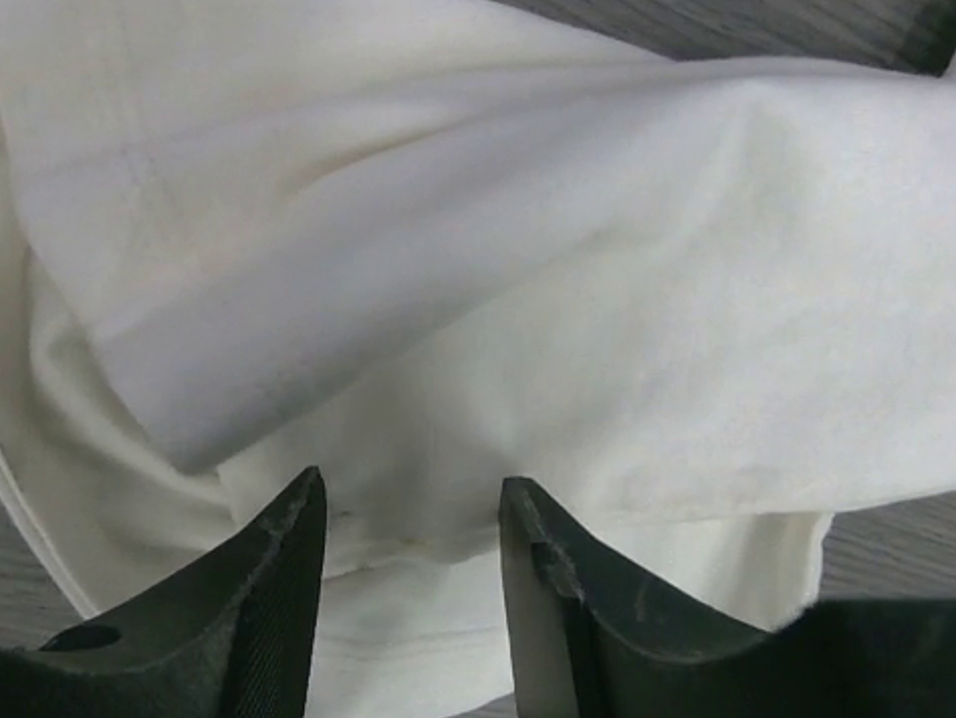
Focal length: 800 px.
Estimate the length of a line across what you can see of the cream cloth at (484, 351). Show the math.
Physical size ≈ 14.7 cm
Edges: (484, 1), (484, 700)
Apparent size = 700 − 1 = 699 px
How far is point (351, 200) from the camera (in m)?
0.136
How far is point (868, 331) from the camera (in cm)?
14.5
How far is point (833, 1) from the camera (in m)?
0.170
